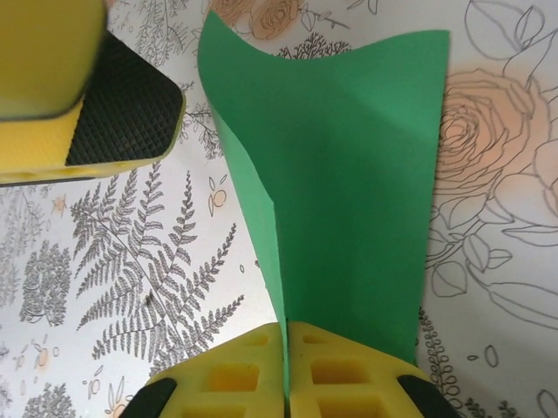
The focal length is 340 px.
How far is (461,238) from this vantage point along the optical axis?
0.088 metres

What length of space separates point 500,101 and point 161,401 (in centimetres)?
10.7

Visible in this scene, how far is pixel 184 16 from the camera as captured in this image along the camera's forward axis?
208mm

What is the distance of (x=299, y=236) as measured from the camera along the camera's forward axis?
0.107 m

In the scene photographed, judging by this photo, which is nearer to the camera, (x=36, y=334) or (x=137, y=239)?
(x=137, y=239)

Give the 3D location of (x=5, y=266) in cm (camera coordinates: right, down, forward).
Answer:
(-20.8, 4.4, 25.4)

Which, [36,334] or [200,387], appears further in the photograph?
[36,334]

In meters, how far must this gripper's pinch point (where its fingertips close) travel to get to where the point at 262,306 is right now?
0.025

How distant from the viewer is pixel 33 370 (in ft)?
0.619

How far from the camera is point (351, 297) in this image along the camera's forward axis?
9.5 cm

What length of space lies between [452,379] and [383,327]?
0.019 metres

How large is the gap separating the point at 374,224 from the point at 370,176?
0.049ft

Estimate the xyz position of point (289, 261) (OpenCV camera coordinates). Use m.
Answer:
(0.002, 0.016, 0.106)

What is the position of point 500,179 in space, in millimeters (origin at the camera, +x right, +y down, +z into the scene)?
(56, -7, 87)

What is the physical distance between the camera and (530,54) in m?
0.091

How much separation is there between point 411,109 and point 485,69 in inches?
0.88

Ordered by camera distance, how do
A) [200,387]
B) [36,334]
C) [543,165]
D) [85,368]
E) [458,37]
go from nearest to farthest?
[200,387], [543,165], [458,37], [85,368], [36,334]

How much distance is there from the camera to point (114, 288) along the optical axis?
16.8cm

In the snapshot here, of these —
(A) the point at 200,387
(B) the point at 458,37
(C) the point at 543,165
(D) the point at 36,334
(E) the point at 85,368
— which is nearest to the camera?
(A) the point at 200,387

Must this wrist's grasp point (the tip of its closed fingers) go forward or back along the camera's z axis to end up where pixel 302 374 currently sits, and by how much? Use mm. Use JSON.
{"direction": "back", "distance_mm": 29}

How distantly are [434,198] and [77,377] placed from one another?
180 millimetres

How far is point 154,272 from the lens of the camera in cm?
15.4

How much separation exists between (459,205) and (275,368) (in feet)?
0.208

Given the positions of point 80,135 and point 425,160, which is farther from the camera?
point 425,160

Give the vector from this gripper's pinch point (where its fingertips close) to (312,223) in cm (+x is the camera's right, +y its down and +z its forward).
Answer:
(0.8, -3.1, 1.3)

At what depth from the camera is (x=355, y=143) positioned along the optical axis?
108 millimetres

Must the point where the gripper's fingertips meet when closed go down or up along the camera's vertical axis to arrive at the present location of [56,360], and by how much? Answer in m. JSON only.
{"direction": "down", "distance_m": 0.045}
